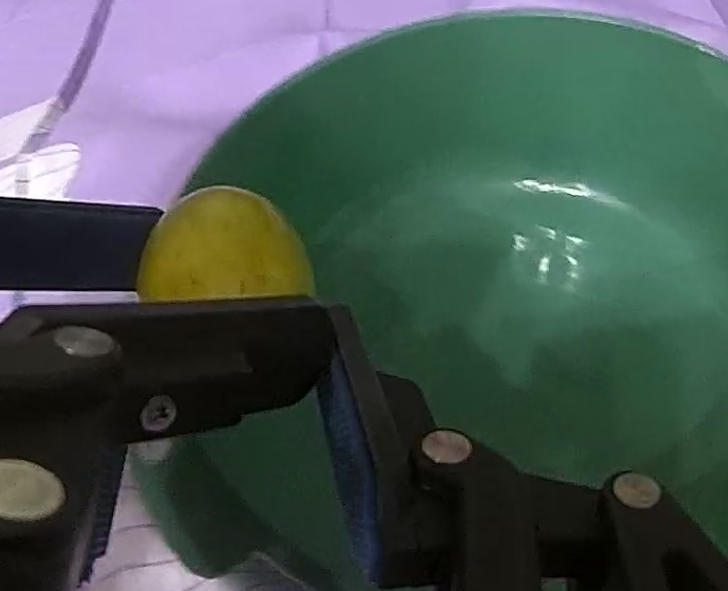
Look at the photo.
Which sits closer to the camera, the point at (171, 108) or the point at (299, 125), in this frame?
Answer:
That's the point at (299, 125).
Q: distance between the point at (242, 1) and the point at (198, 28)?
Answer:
Around 4.0 centimeters, point to point.
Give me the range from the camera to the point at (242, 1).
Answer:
Roughly 38.9 centimeters.
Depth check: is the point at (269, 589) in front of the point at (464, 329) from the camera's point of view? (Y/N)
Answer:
Y
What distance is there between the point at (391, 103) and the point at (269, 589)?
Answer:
17.0 centimeters
